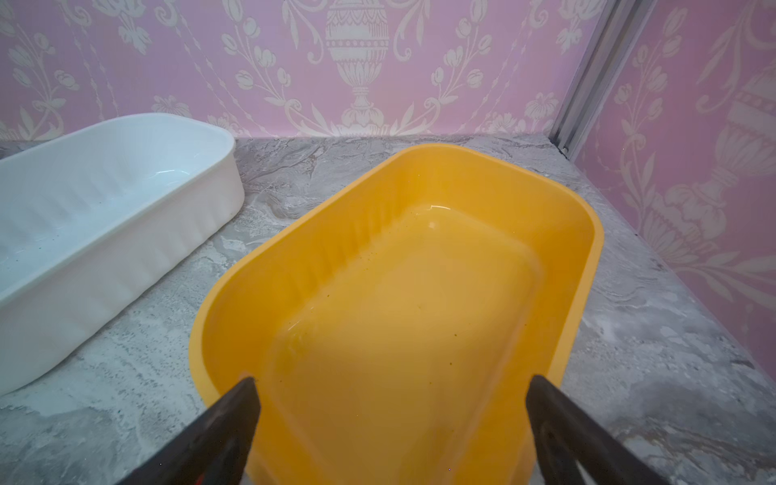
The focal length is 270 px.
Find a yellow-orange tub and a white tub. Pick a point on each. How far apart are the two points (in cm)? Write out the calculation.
Yellow-orange tub: pixel (392, 319), depth ≈ 19.9 cm
White tub: pixel (114, 197), depth ≈ 28.8 cm
Gap across the image ≈ 30.8 cm
Depth gap = 28.8 - 19.9 = 8.9 cm
Distance = √(gap across the image² + depth gap²) = √(30.8² + 8.9²) = 32.1 cm
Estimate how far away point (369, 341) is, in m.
0.19
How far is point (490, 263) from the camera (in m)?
0.24
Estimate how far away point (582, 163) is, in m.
0.42
